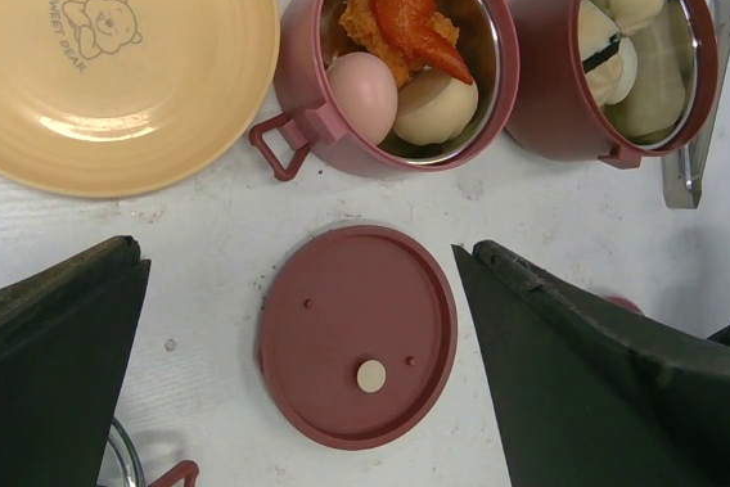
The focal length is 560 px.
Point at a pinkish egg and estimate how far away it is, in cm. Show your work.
Pixel: (359, 73)
Opposite edges: (347, 54), (387, 134)
Span in the image = √((387 − 347)² + (134 − 54)²) = 89 px
True span ≈ 5.5 cm
Distance from the camera = focal length × true span / span in the image = 560 × 5.5 / 89 = 34.6 cm
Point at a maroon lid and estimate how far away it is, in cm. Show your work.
Pixel: (359, 302)
Opposite edges: (357, 226), (357, 449)
Span in the image = 449 − 226 = 223 px
True span ≈ 14.5 cm
Distance from the camera = focal length × true span / span in the image = 560 × 14.5 / 223 = 36.4 cm
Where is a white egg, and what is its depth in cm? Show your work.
Pixel: (437, 99)
Opposite edges: (419, 145), (448, 75)
Span in the image = √((448 − 419)² + (145 − 75)²) = 76 px
True span ≈ 4.7 cm
Distance from the camera = focal length × true span / span in the image = 560 × 4.7 / 76 = 34.6 cm
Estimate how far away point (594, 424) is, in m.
0.08
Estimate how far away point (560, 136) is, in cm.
38.1
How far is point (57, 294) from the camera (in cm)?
10.2
